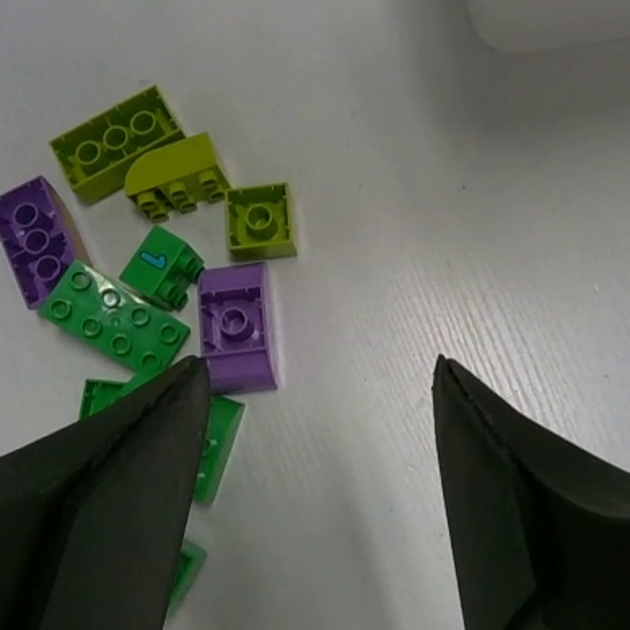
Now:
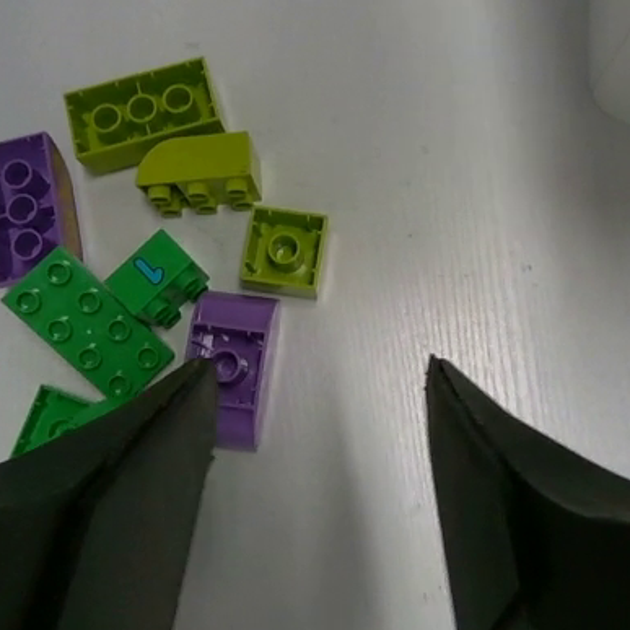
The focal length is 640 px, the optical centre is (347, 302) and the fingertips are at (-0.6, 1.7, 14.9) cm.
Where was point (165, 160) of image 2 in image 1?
[144, 170]
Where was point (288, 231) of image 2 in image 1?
[259, 204]
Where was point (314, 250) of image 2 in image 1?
[284, 212]
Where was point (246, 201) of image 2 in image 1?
[218, 190]
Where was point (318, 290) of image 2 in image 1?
[295, 245]
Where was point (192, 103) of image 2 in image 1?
[156, 123]
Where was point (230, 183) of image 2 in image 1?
[202, 175]
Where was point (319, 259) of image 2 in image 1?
[290, 219]
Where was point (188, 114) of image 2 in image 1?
[154, 133]
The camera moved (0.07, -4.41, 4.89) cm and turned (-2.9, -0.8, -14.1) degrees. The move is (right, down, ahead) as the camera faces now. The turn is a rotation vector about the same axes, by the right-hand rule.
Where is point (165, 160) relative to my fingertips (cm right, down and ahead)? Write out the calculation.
Match in image 1: (144, 170)
Lens distortion: small
Without the rotation = (144, 170) rotated by (2.9, 0.8, 14.1) degrees = (194, 92)
Shift in y = 92 - 160 = -68 px
Pixels from centre = 92 - 302 = -210 px
Depth = (focal length · move down - pixels from centre · move ahead) / shift = (640 · (-4.41) - (-210) · 4.89) / (-68) = (-2822.4 - (-1026.9)) / (-68) = -1795.5 / (-68) = 26.4 cm
Right of the camera = (x - centre x) · depth / focal length = (165 - 347) · 26.4 / 640 = -7.5 cm
Down from the camera = (y - centre y) · depth / focal length = (160 - 302) · 26.4 / 640 = -5.9 cm
From the fingertips = (right, down, depth) - fingertips = (-7.5, -5.9, 26.4) - (-0.6, 1.7, 14.9) = (-6.9, -7.6, 11.5) cm
Would closing now pinch that exact spot? no
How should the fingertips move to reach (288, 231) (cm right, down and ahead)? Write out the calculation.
Match in image 1: (259, 204)
Lens distortion: small
Without the rotation = (259, 204) rotated by (2.9, 0.8, 14.1) degrees = (298, 153)
Shift in y = 153 - 231 = -78 px
Pixels from centre = 153 - 302 = -149 px
Depth = (focal length · move down - pixels from centre · move ahead) / shift = (640 · (-4.41) - (-149) · 4.89) / (-78) = (-2822.4 - (-728.61)) / (-78) = -2093.79 / (-78) = 26.8 cm
Right of the camera = (x - centre x) · depth / focal length = (288 - 347) · 26.8 / 640 = -2.5 cm
Down from the camera = (y - centre y) · depth / focal length = (231 - 302) · 26.8 / 640 = -3.0 cm
From the fingertips = (right, down, depth) - fingertips = (-2.5, -3.0, 26.8) - (-0.6, 1.7, 14.9) = (-1.9, -4.7, 11.9) cm
Would closing now pinch that exact spot? no
